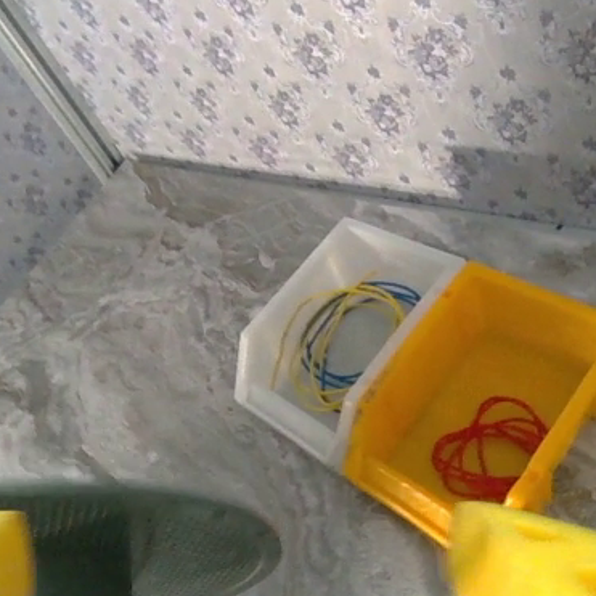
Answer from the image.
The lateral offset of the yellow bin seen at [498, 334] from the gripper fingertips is twenty-one centimetres to the right.
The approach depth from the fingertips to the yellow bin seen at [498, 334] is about thirty-six centimetres.
